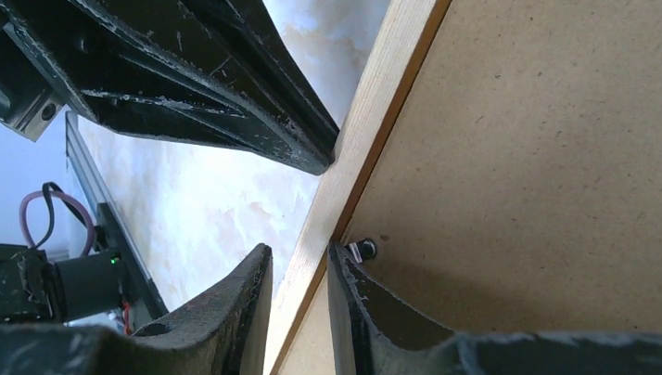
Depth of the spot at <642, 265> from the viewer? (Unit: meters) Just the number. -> 0.086
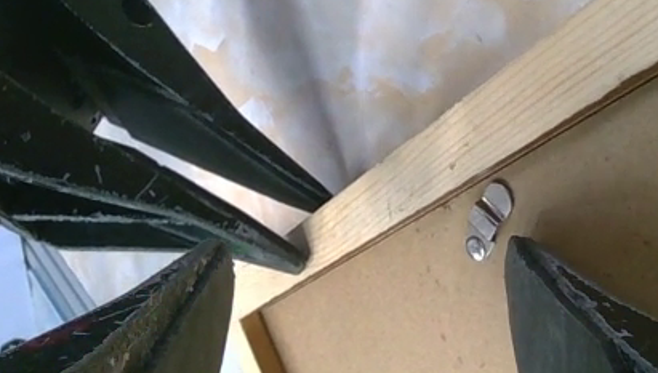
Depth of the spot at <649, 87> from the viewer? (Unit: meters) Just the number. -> 0.120
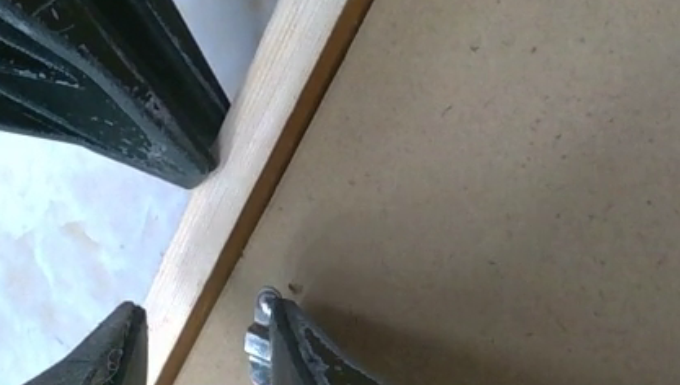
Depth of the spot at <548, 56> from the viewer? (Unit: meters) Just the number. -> 0.116
